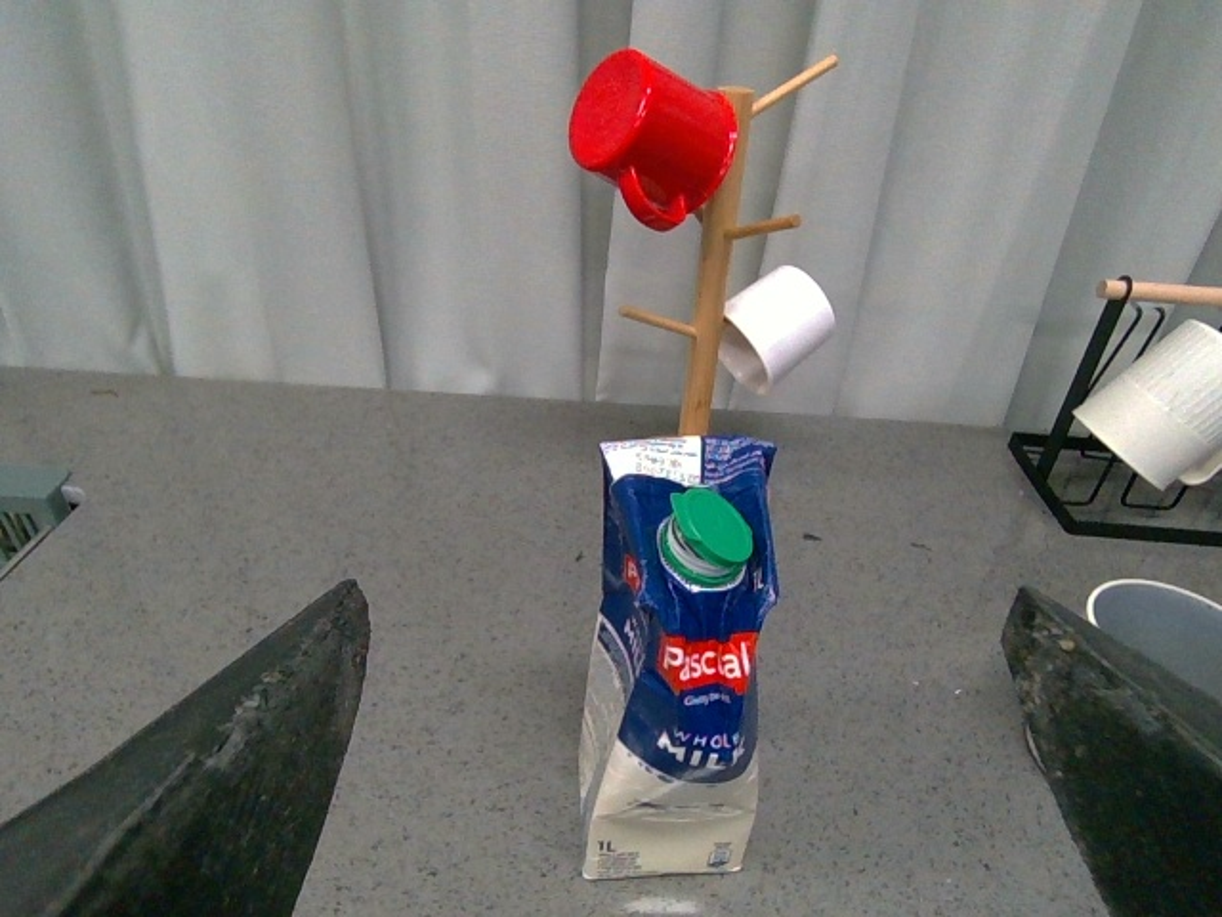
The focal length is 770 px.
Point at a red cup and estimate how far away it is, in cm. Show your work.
Location: (659, 134)
Edge pixels: (577, 98), (720, 180)
Apparent size = sqrt((720 - 577)^2 + (180 - 98)^2) = 165 px
True size: about 9.3 cm
Distance from the camera = focal length * true size / apparent size = 770 * 9.3 / 165 = 43.4 cm
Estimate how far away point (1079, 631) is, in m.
0.087
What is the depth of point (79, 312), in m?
0.687
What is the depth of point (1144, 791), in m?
0.076
